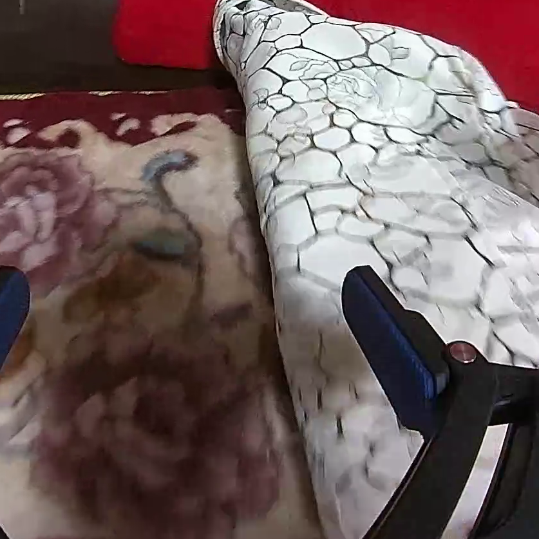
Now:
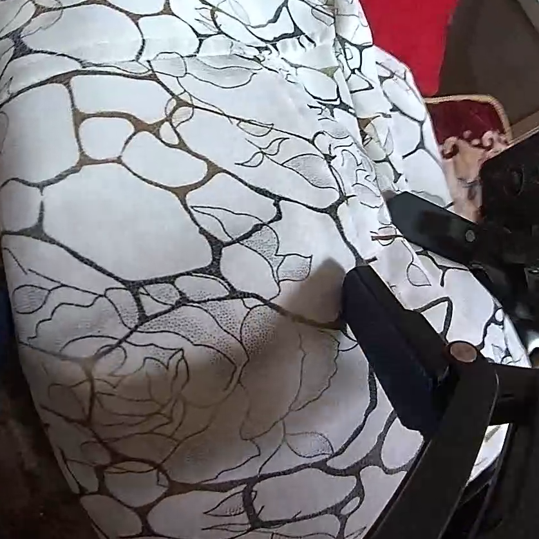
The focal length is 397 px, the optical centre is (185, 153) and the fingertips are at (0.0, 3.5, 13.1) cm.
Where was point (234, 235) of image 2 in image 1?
[402, 261]
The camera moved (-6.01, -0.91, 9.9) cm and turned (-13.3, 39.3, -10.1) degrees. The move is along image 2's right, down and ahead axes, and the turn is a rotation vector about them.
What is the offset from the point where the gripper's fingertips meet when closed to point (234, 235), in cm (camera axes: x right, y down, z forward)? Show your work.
Match in image 1: (402, 261)
Lens distortion: too large to triangulate
Depth: about 10.2 cm
Right of the camera = (x - centre x) * depth / focal length = (234 - 185) * 10.2 / 397 = 1.3 cm
Down from the camera = (y - centre y) * depth / focal length = (235 - 153) * 10.2 / 397 = 2.1 cm
Offset = (right, down, depth) - fingertips = (1.3, 2.1, 10.2) - (0.0, 3.5, 13.1) = (1.3, -1.4, -2.9) cm
If I closed now, would that point be between the fingertips? no
